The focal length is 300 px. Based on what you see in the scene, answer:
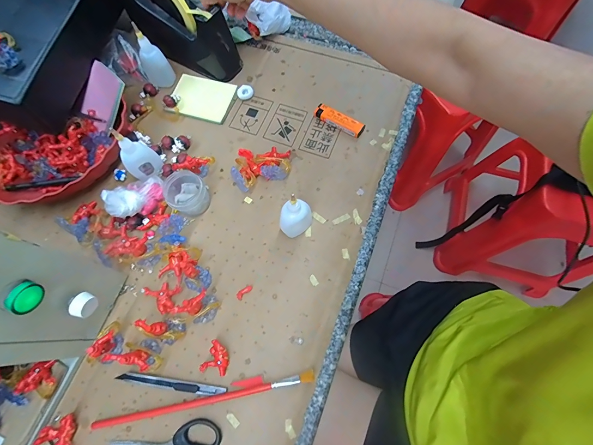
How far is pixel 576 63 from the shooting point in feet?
0.647

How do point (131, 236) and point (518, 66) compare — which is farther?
point (131, 236)

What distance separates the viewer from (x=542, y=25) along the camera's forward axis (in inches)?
45.02

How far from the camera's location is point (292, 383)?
0.349 meters

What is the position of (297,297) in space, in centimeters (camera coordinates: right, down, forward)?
(0.2, 9.7, 39.5)

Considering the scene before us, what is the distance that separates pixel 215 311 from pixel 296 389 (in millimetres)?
138

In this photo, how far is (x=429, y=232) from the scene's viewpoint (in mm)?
1214

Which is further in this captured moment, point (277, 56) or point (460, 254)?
point (460, 254)

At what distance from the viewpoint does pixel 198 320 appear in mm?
391

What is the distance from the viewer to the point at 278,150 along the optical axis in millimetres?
471

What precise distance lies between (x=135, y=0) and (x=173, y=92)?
0.140 m

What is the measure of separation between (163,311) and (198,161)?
0.207 m

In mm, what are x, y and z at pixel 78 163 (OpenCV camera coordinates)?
(-312, -84, 435)

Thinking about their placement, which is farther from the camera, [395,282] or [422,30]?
[395,282]

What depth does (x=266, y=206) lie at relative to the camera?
440mm

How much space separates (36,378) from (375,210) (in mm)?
468

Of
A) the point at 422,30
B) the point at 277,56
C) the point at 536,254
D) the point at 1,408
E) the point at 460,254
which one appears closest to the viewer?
the point at 422,30

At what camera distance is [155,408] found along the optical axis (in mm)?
361

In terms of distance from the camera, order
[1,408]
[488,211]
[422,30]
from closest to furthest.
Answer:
[422,30], [1,408], [488,211]

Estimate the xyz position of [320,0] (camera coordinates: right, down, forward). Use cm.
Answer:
(2.6, -23.5, 32.2)

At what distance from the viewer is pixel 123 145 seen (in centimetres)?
39.4

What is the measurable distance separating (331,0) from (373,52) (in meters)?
0.068

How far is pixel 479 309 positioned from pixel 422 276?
73.0 centimetres
